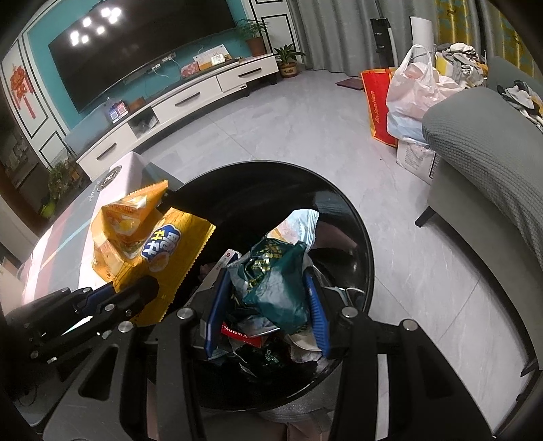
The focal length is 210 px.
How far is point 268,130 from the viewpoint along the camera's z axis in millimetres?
1154

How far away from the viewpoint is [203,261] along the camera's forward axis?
0.272 meters

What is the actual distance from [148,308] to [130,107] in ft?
6.232

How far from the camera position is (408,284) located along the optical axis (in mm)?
466

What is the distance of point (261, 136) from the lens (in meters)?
1.115

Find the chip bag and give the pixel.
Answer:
(143,237)

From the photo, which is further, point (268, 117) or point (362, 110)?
point (268, 117)

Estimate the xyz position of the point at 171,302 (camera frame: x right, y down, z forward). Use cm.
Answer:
(-8.0, 6.6, 14.8)

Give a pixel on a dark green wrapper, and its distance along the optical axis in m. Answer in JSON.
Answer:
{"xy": [282, 299], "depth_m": 0.090}

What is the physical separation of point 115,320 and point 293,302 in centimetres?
9.6

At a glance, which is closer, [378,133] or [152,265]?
[152,265]

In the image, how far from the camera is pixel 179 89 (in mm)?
1361

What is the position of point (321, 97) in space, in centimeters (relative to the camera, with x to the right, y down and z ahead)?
(39.3, -92.4, 133.0)

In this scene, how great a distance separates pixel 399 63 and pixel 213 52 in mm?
1633

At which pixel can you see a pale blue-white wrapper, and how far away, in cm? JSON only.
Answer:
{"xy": [302, 221], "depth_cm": 20.9}

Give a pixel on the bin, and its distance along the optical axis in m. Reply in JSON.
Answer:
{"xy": [360, 244], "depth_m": 0.142}

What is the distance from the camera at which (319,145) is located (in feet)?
3.073

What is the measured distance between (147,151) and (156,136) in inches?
5.95

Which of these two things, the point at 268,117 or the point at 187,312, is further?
the point at 268,117

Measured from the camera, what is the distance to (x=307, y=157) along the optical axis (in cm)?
90.1

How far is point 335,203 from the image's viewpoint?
16.9cm
